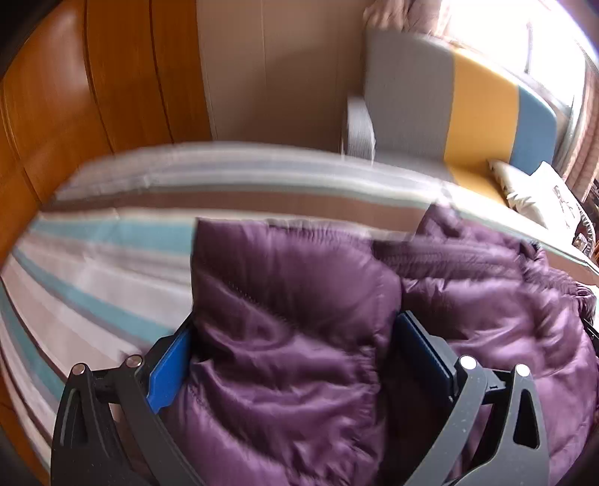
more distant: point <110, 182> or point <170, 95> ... point <170, 95>
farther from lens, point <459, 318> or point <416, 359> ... point <459, 318>
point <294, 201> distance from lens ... 23.4 centimeters
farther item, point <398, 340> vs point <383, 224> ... point <383, 224>
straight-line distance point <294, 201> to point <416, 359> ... 19.0 centimeters
